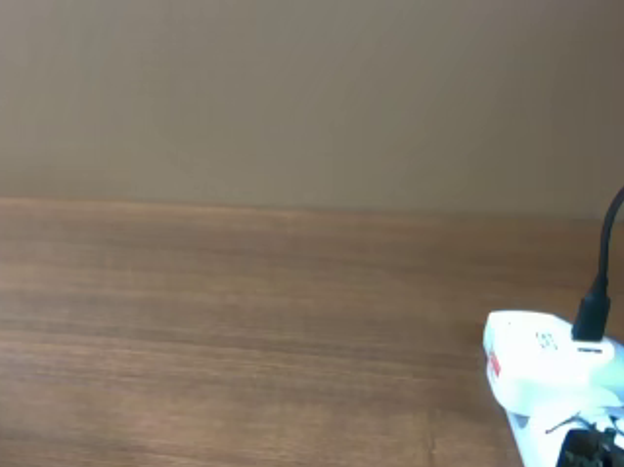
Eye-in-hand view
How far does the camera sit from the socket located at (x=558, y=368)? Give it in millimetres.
Approximately 338 millimetres.
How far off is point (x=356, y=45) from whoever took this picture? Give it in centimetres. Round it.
The camera is 58 centimetres from point (x=356, y=45).
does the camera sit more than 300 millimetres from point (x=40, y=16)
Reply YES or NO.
YES
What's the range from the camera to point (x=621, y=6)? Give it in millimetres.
That's 566 millimetres.
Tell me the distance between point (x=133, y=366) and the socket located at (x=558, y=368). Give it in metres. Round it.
It comes to 0.25 metres.
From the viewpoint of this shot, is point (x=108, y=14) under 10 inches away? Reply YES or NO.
NO
